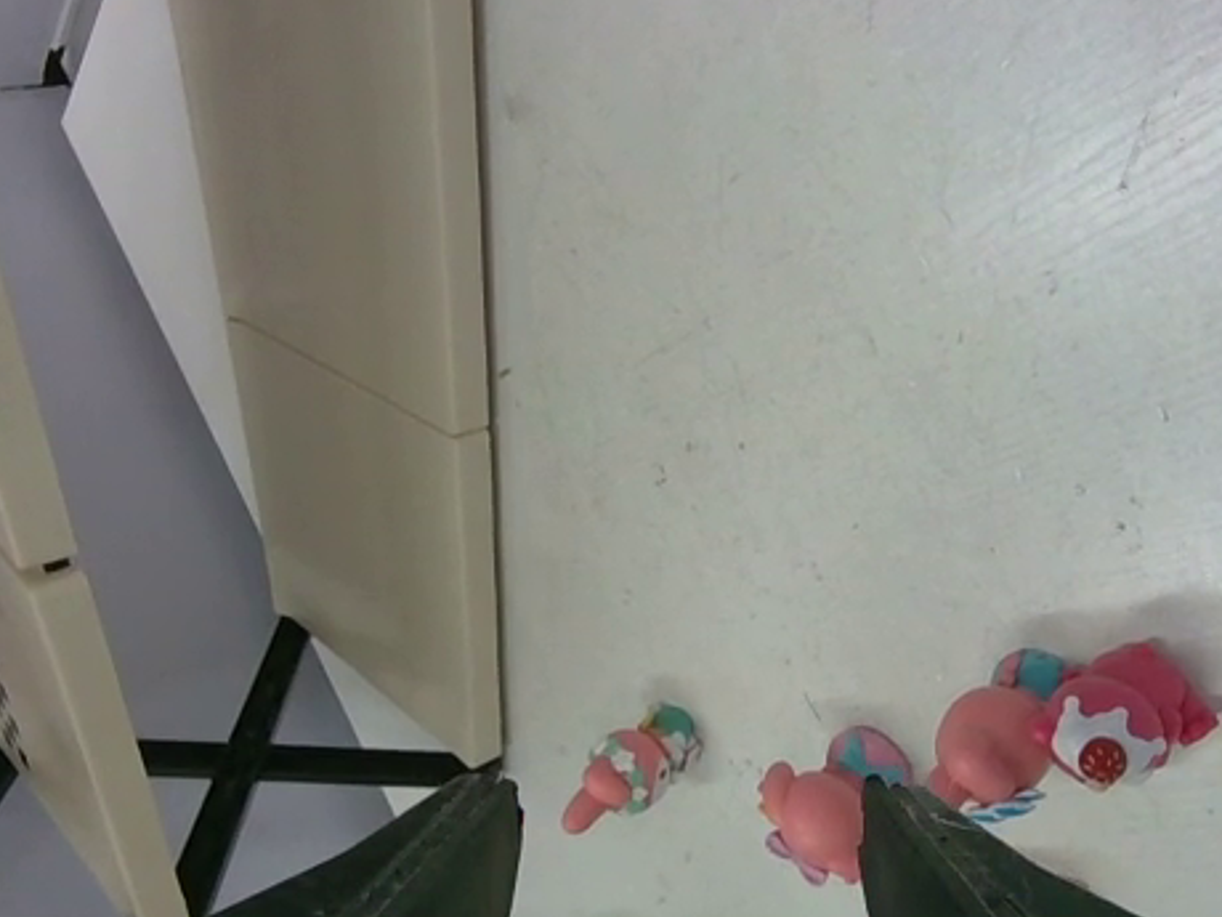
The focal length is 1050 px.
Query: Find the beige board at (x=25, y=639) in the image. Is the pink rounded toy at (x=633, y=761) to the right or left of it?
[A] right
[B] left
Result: A
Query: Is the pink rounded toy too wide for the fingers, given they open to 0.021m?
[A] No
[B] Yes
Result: B
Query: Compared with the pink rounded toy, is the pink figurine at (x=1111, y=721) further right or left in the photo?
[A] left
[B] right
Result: B
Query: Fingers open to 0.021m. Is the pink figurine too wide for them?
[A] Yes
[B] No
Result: A
